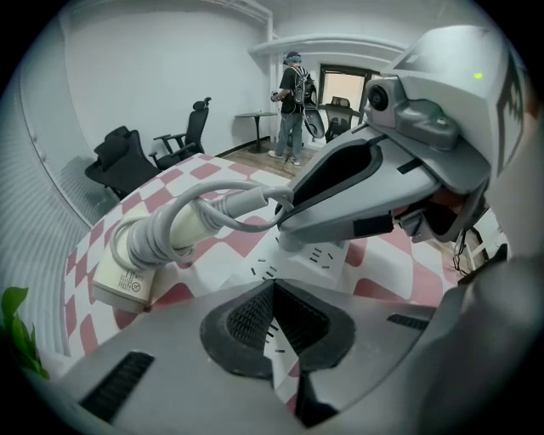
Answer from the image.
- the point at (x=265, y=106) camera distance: 2575mm.
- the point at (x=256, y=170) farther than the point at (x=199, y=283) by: 178mm.
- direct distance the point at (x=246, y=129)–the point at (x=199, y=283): 3207mm.
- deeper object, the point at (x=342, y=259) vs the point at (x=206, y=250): The point at (x=206, y=250).
